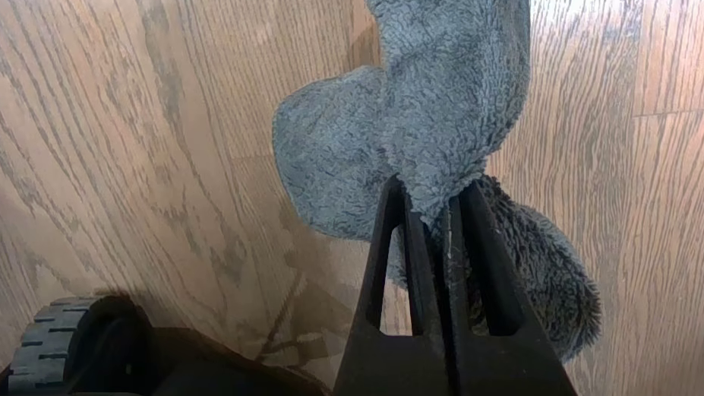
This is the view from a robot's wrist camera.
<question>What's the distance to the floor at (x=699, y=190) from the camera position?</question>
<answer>roughly 460mm</answer>
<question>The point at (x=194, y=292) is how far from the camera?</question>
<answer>roughly 548mm</answer>
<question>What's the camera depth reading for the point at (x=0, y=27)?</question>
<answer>roughly 448mm</answer>
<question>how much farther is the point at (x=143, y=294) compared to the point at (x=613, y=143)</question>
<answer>roughly 107mm</answer>
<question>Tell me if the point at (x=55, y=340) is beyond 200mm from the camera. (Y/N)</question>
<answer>Y</answer>
